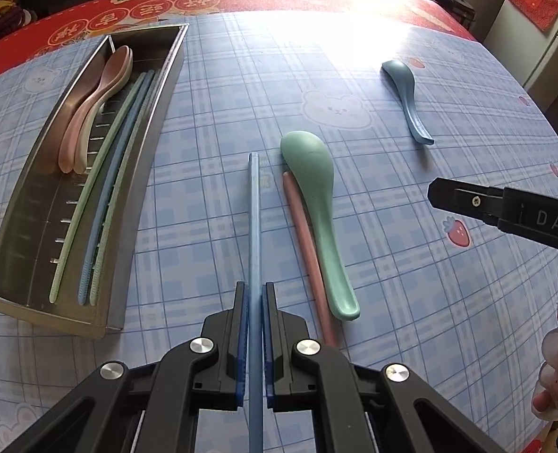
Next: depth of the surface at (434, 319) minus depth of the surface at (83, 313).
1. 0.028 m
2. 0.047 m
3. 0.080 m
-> 1.
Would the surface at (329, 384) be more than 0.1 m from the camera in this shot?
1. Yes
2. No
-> 2.
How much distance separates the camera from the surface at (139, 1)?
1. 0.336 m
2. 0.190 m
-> 1.
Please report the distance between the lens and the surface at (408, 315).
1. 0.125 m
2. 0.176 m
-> 2.
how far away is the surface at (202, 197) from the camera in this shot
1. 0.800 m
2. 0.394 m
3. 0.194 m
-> 3.
